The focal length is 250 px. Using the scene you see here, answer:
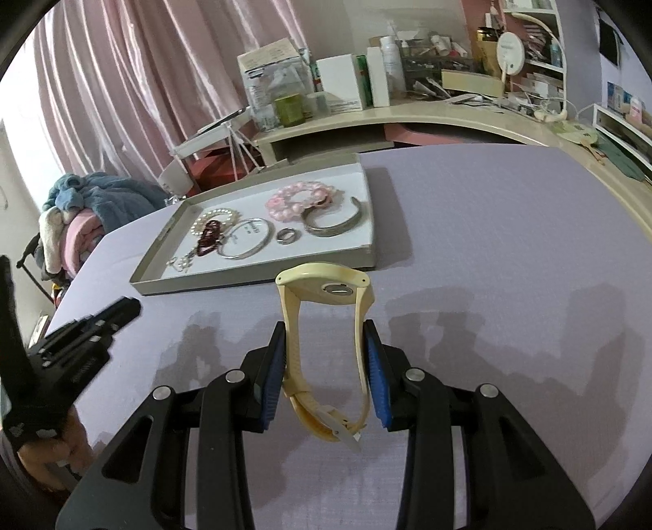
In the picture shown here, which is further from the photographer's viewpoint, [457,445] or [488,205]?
[488,205]

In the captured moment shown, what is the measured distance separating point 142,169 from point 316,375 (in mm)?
1401

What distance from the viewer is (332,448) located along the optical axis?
0.391ft

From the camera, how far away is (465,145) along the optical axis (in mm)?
331

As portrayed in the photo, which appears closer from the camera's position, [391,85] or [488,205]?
[488,205]

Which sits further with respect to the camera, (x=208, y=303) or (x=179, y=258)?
(x=179, y=258)

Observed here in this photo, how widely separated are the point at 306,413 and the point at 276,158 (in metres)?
0.704

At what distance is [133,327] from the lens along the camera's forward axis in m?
0.232

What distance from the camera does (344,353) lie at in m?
0.162

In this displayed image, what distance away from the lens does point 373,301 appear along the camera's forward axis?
11.9 cm

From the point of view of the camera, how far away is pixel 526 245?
0.178 m

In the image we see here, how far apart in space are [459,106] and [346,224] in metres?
0.661

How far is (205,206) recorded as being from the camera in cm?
38.0

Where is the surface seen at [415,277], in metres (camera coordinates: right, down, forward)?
(0.072, 0.010, 0.190)

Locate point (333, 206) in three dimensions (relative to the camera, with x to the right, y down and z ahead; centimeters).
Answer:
(0.9, -6.7, 28.2)

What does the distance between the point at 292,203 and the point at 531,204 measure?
29.4 cm

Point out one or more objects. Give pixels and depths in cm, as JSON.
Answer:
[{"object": "cluttered cream desk", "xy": [408, 118], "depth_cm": 55.3}, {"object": "cream-yellow wristwatch", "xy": [326, 322], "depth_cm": 18.3}]

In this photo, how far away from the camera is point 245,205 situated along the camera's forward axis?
0.341 metres
